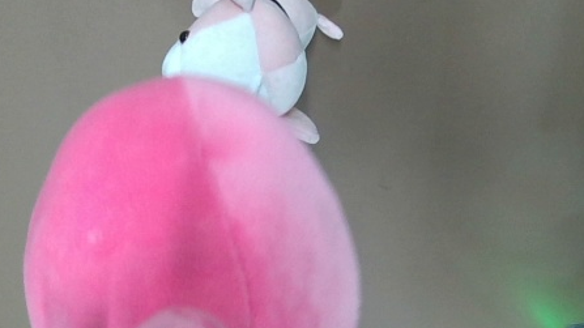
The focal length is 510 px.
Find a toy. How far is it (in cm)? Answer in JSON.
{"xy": [194, 237], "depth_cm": 15.7}
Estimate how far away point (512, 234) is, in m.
0.659
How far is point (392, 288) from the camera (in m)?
0.684
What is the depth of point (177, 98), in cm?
18.8
